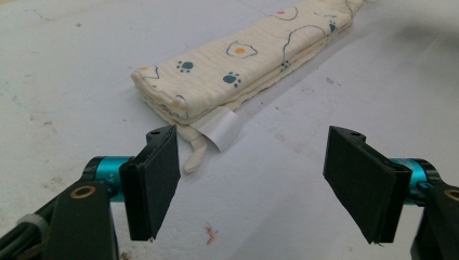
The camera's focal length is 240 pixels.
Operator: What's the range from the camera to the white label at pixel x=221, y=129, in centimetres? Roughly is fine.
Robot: 18 cm
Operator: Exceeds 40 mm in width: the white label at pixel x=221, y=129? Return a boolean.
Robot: false
